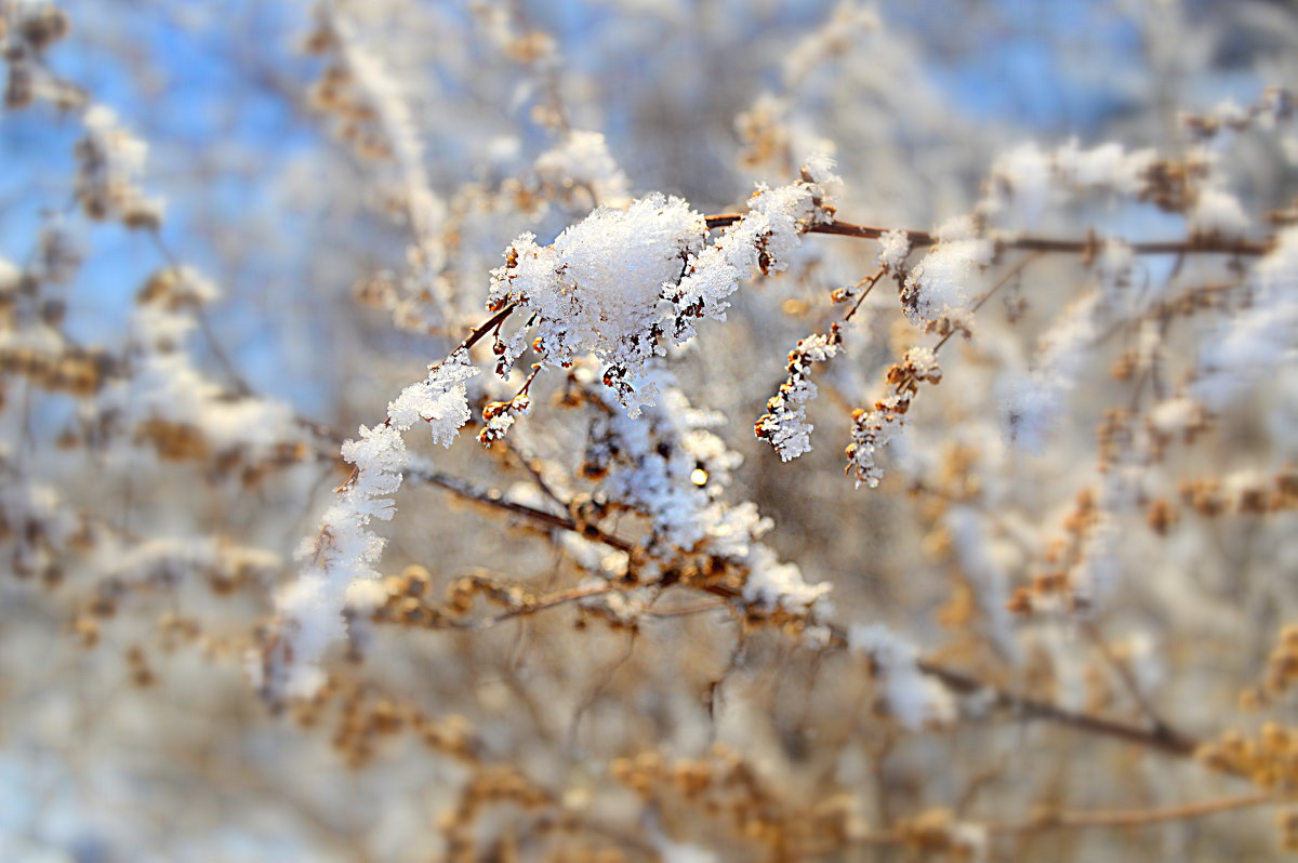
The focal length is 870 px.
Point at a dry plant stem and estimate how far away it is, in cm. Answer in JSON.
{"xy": [842, 638], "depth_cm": 11.2}
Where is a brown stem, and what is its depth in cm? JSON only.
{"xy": [1032, 240], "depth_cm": 10.0}
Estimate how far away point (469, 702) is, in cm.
13.1
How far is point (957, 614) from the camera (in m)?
0.122
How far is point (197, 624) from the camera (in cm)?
13.1
